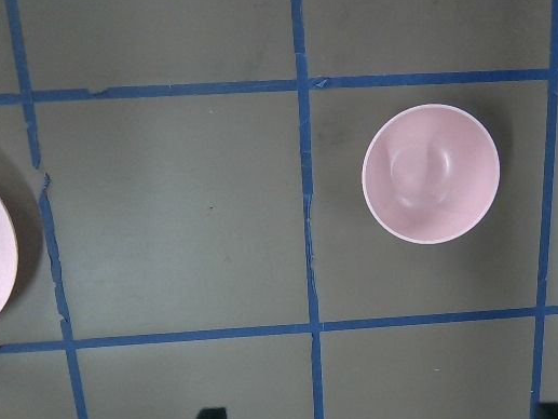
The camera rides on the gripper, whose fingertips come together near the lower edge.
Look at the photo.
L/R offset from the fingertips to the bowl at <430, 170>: Right 7.1 cm.
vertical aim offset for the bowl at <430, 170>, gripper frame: Up 8.8 cm.
